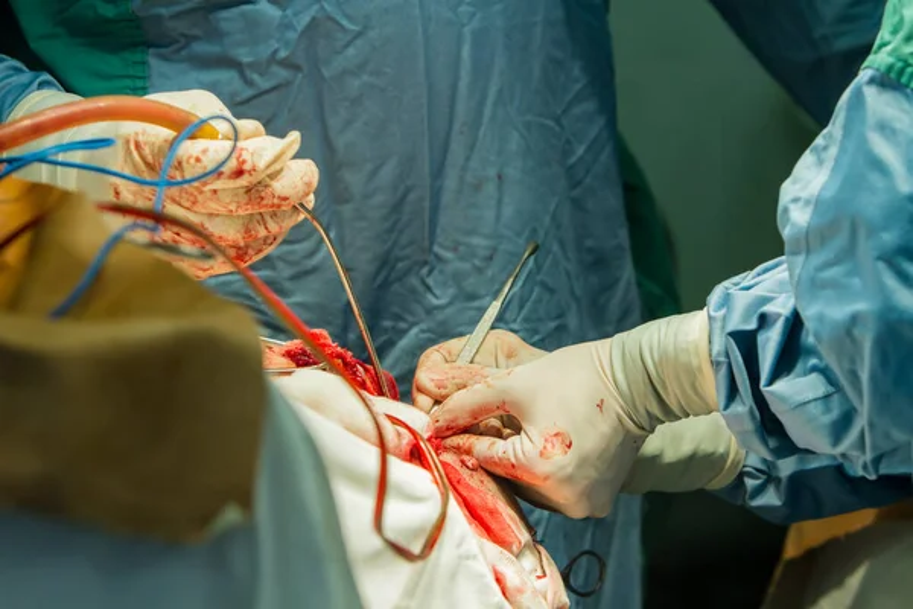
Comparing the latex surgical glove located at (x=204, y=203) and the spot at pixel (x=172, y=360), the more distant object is the latex surgical glove located at (x=204, y=203).
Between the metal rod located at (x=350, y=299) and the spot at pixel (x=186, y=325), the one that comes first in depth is the spot at pixel (x=186, y=325).
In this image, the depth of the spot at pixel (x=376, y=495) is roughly 67.5 cm.
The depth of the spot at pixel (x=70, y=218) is 55.2 cm.
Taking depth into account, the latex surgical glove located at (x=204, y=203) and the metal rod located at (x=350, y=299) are 14.0 cm apart.
